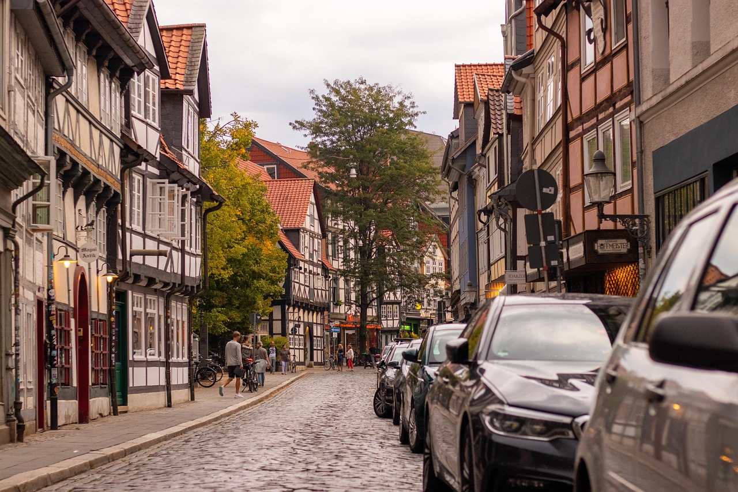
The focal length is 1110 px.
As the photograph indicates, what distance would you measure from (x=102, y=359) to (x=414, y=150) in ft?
148

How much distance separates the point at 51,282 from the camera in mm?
19078

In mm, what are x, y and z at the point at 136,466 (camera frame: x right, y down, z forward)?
(-2762, 2621, 13266)

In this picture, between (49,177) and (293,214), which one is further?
(293,214)

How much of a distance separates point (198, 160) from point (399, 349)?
15293 millimetres

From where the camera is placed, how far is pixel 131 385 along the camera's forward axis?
26672 millimetres

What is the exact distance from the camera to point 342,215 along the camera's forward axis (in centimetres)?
6712

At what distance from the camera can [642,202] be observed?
17703 millimetres

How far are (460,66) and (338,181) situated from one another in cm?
1565

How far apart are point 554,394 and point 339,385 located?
35.6 m

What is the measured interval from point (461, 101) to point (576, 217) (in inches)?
1255

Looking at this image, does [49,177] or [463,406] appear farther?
[49,177]

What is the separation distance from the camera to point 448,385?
26.1 feet

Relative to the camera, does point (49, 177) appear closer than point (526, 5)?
Yes

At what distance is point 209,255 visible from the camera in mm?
42625

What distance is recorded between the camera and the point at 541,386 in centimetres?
590

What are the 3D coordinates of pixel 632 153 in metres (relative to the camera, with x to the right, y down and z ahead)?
(4.53, -1.59, 19.14)

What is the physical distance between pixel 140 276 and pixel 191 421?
679 cm

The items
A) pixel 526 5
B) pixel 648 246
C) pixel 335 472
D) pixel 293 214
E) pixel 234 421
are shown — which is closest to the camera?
pixel 335 472

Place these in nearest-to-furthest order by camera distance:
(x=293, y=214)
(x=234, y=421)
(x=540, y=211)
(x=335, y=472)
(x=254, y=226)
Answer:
(x=335, y=472) < (x=540, y=211) < (x=234, y=421) < (x=254, y=226) < (x=293, y=214)

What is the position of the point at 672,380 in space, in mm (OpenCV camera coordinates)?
(836, 371, 3068)

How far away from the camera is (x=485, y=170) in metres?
47.6

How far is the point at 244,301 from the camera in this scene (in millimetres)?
48625
